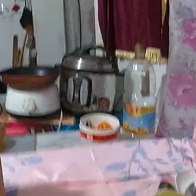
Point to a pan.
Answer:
[29,75]

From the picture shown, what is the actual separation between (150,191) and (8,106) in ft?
2.078

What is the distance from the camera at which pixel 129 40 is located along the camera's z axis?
911mm

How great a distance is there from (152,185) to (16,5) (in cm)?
221.8

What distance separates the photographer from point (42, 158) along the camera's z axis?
0.504 metres

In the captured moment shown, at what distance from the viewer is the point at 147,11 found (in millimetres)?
611

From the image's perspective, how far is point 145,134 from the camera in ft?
2.179

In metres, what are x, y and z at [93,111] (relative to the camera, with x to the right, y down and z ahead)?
(-0.017, 0.052, 0.879)

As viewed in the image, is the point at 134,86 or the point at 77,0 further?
the point at 77,0

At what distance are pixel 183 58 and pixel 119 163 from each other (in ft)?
1.110

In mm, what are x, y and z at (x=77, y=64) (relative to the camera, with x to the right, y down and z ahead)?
(-81, -135, 888)

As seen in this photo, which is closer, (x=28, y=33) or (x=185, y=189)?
(x=185, y=189)

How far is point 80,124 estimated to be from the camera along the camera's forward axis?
62.9cm

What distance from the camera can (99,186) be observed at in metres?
0.417

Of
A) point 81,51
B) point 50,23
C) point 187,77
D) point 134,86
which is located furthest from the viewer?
point 50,23

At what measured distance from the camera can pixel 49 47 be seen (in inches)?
84.70

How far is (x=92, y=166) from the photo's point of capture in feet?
1.590

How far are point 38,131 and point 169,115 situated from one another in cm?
47.6

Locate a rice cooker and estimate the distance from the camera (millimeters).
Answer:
(88, 82), 844 millimeters
